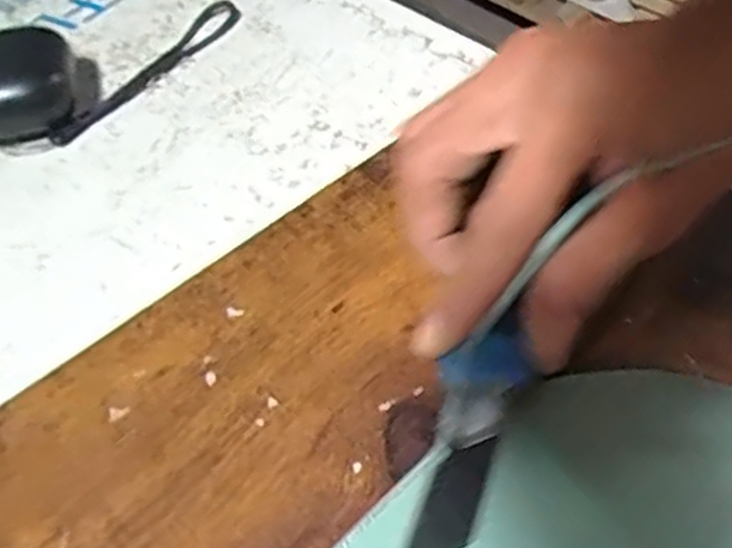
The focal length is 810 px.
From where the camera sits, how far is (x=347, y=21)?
0.43m

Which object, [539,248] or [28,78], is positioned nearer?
[539,248]

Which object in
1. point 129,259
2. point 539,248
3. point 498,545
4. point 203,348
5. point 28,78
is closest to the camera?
point 498,545

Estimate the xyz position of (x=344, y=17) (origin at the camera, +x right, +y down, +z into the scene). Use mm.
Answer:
(-10, -134, 434)

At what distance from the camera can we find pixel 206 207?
1.101ft

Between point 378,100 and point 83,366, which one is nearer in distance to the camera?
point 83,366

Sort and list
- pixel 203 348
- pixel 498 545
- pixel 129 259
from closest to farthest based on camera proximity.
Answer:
pixel 498 545
pixel 203 348
pixel 129 259

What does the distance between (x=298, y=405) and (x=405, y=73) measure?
0.631ft

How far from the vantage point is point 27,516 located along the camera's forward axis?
248 mm

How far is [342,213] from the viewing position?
12.79 inches

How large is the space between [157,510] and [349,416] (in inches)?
2.47

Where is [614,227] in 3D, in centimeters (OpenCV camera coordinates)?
(7.4, -1.4, 23.6)

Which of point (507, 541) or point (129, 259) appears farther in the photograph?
point (129, 259)

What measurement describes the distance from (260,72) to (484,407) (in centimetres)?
23.7

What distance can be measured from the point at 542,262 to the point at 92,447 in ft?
0.50

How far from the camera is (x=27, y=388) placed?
11.17 inches

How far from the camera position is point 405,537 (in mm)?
214

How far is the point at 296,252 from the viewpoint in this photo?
0.31 meters

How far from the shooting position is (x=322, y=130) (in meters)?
0.37

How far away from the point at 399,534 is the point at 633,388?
3.31 inches

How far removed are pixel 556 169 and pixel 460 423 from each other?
0.08 metres

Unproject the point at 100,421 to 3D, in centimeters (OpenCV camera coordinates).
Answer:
(-8.4, 4.8, 26.9)

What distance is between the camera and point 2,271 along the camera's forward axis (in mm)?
325
